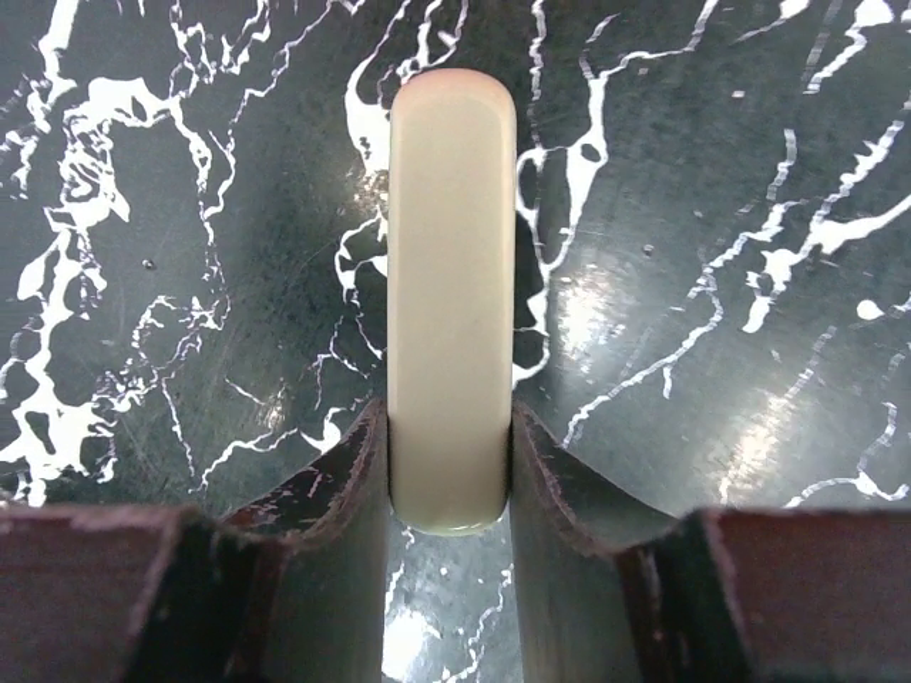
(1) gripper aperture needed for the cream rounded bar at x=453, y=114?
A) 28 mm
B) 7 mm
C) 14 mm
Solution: A)
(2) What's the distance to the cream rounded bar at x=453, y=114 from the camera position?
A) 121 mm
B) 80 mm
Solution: A)
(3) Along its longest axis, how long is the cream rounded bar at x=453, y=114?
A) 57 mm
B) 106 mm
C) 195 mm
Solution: B)
